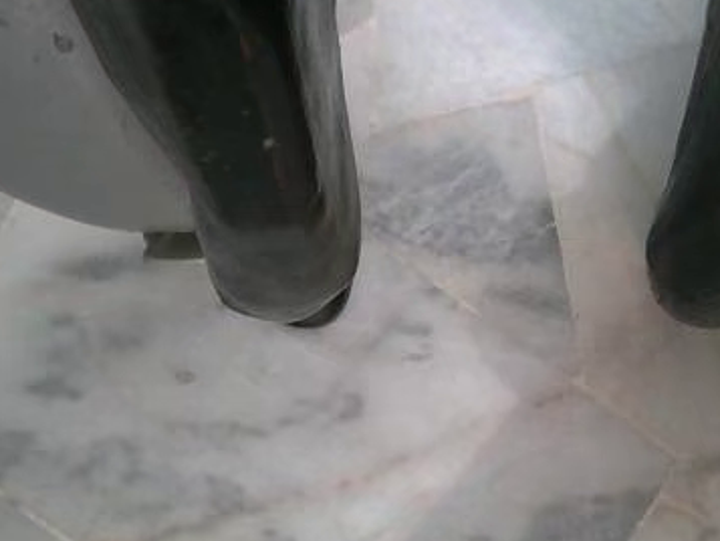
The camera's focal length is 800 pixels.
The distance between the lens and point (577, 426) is 609 mm.
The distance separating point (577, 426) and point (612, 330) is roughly 82 mm.
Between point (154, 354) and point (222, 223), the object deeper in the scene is point (154, 354).
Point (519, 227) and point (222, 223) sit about 568 mm from each other.
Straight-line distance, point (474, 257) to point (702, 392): 215 mm.
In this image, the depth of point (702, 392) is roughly 614 mm.
